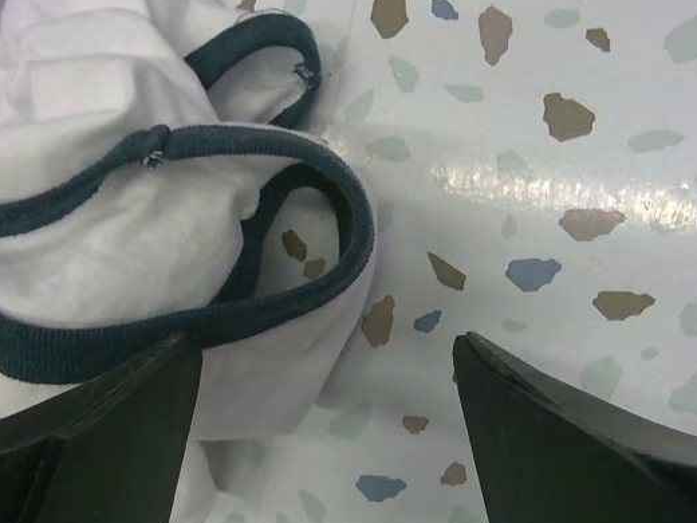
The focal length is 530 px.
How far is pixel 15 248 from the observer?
0.146 m

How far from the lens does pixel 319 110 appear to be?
0.702ft

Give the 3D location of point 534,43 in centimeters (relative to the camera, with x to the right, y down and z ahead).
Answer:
(6.7, -7.9, 19.6)

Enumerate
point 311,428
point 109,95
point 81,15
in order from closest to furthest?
point 109,95, point 81,15, point 311,428

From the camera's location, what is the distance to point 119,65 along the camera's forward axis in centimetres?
15.4

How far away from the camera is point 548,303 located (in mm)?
194

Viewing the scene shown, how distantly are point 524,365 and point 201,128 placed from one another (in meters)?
0.104

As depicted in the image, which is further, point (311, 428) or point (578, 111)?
point (311, 428)

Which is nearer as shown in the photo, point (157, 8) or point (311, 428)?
point (157, 8)

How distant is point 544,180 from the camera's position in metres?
0.195

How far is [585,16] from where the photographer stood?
7.55 inches

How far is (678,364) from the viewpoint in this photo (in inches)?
7.27

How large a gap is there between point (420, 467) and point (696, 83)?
0.169 metres

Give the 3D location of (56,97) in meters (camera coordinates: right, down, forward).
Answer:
(-0.088, -0.050, 0.157)

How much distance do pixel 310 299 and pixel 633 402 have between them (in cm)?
12.3

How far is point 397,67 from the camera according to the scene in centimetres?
20.7

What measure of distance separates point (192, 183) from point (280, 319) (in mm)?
48

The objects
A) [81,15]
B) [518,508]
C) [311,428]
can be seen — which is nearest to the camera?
[518,508]

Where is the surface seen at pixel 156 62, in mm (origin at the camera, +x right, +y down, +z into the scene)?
(-61, -63, 166)

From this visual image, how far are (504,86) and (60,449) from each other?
0.184 m

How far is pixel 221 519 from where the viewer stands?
0.224 m

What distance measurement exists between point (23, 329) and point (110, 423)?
0.202 ft

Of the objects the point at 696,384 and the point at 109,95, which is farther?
the point at 696,384
